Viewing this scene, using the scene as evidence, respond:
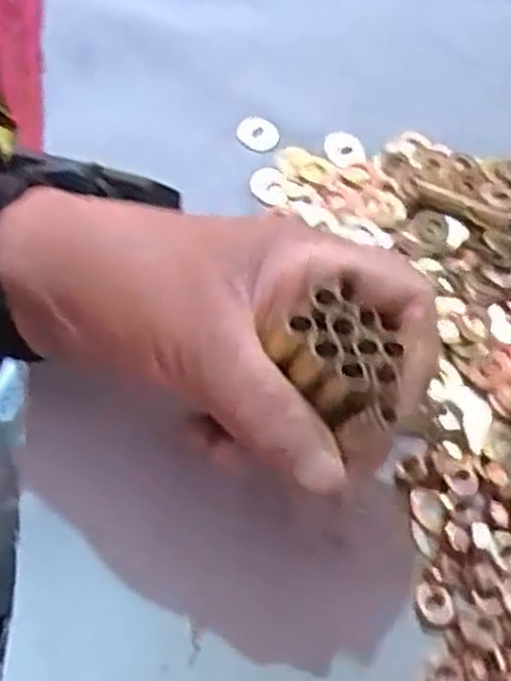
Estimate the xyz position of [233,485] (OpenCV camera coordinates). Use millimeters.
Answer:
(-8, 53, 313)

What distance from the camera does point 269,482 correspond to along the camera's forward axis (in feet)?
1.026

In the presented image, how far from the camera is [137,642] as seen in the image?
0.951 ft

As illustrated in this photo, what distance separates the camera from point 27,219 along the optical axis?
27.3 cm

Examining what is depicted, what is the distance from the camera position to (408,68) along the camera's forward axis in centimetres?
42.3

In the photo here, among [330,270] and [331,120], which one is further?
[331,120]

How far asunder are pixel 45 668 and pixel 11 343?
110mm

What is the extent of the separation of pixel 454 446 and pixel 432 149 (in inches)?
5.79

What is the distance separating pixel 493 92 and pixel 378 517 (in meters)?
0.229

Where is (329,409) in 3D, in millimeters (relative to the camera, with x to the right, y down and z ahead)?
(22, 20, 250)

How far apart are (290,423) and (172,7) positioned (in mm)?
272

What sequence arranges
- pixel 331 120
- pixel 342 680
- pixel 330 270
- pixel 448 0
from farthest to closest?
pixel 448 0, pixel 331 120, pixel 342 680, pixel 330 270

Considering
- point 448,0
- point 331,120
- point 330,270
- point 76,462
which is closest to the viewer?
point 330,270

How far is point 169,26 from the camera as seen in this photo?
41.4cm

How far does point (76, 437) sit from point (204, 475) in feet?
0.172

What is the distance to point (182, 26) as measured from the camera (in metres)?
0.416

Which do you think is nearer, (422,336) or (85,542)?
(422,336)

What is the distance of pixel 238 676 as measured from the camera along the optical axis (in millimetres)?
285

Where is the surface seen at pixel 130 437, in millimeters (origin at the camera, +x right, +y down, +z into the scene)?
(-48, 37, 323)

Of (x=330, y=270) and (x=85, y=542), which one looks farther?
(x=85, y=542)

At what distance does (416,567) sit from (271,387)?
104 mm

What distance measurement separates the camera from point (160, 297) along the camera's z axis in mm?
247

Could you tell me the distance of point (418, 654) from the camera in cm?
28.8
